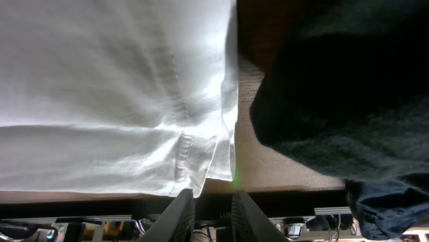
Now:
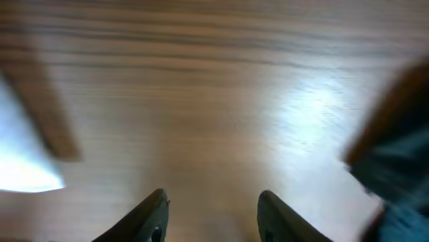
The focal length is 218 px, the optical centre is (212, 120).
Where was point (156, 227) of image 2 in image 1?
on the gripper
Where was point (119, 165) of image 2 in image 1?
out of view
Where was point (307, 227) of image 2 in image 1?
on the gripper
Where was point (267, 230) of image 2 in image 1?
on the gripper
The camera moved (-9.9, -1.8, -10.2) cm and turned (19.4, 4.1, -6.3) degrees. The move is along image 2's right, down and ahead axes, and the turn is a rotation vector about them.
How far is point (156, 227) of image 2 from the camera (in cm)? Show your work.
Same point in image 1: it moves with the camera, so can't triangulate
Depth by eye ≈ 7.8 cm
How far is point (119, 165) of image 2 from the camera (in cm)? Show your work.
Same point in image 1: out of view, so can't triangulate
Depth by eye ≈ 21.6 cm
